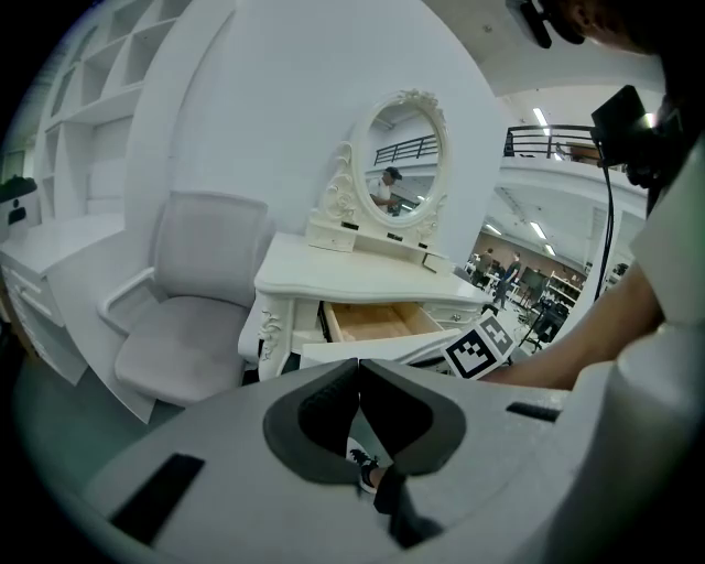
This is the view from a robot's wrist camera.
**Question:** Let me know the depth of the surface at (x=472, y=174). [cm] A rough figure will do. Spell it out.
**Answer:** Eighty-three centimetres

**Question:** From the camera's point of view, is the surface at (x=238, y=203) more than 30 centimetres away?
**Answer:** Yep

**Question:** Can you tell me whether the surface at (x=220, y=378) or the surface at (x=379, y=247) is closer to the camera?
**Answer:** The surface at (x=220, y=378)

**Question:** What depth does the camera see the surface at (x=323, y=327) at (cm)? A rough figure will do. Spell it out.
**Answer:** Forty-three centimetres

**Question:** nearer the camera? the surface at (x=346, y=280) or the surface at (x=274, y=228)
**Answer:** The surface at (x=346, y=280)

